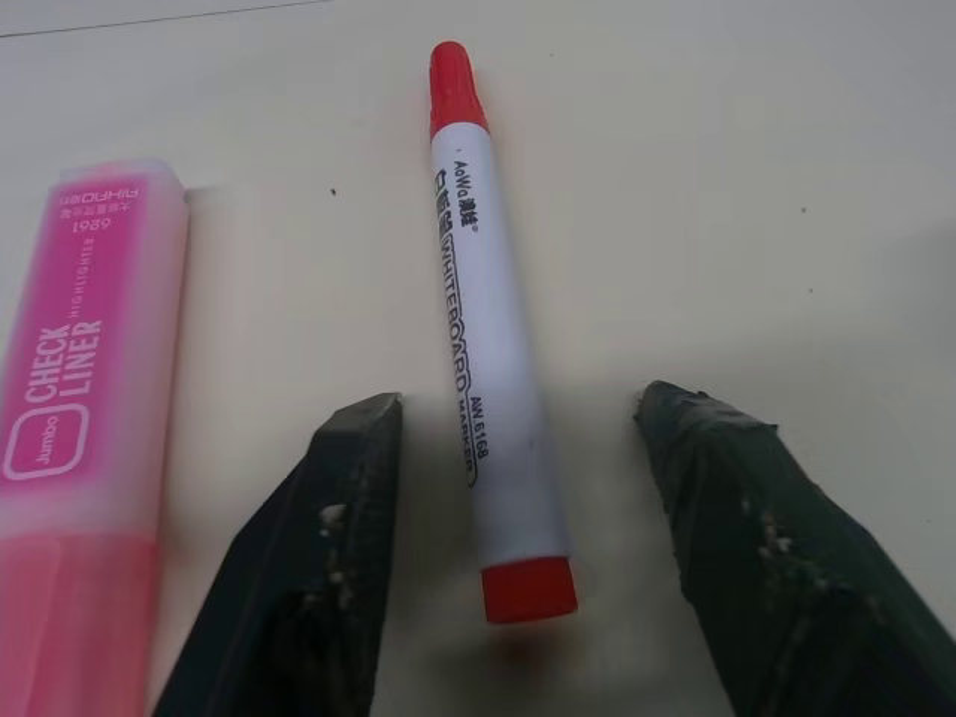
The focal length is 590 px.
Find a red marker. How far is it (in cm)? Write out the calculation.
Location: (493, 359)
Edges: (448, 337), (526, 326)
Apparent size = sqrt((526 - 448)^2 + (337 - 326)^2) = 79 px
True size ≈ 1.4 cm
Depth = focal length * true size / apparent size = 590 * 1.4 / 79 = 10.5 cm
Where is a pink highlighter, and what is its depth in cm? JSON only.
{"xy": [84, 418], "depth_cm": 9.3}
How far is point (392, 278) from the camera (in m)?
0.122
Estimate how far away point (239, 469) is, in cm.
10.3
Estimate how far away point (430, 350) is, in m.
0.114
